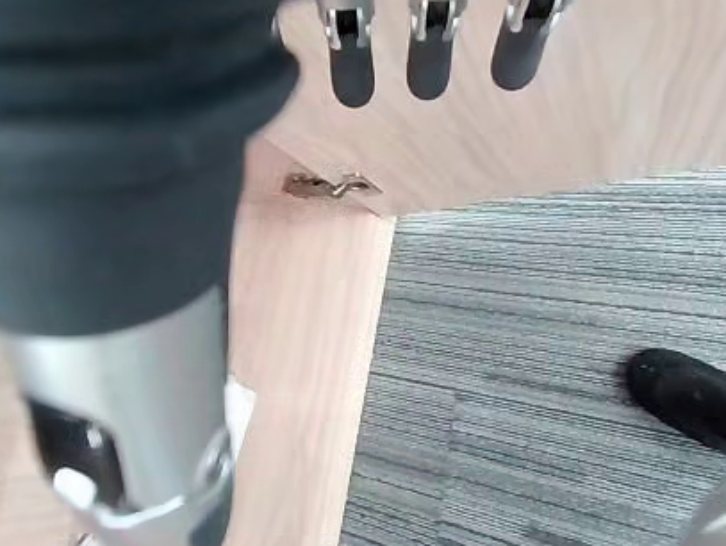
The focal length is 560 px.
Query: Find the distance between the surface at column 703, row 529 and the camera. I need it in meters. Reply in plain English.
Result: Relative to the camera, the surface at column 703, row 529 sits at a depth of 0.148 meters.
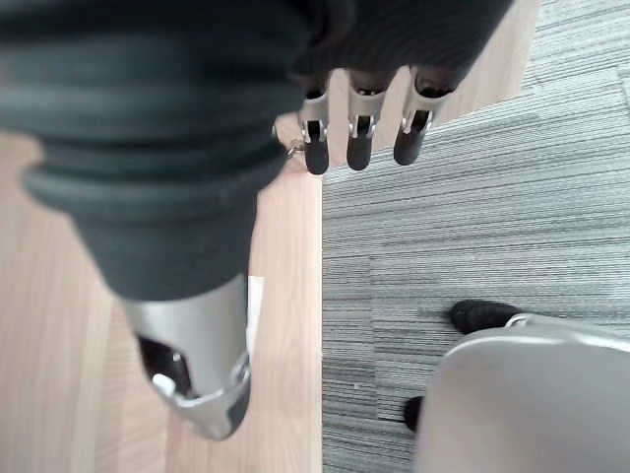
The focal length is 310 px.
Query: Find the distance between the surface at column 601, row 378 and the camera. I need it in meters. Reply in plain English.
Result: Relative to the camera, the surface at column 601, row 378 sits at a depth of 0.182 meters.
